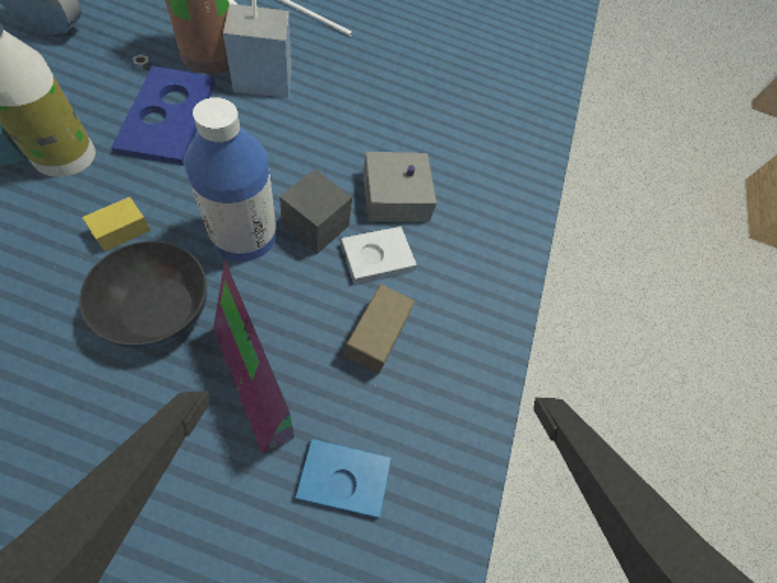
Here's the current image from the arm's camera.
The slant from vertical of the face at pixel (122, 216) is 89 degrees.
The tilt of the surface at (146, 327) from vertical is 90 degrees.
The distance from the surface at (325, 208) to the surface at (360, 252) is 6 cm.
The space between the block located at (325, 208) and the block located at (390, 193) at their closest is 2 cm.
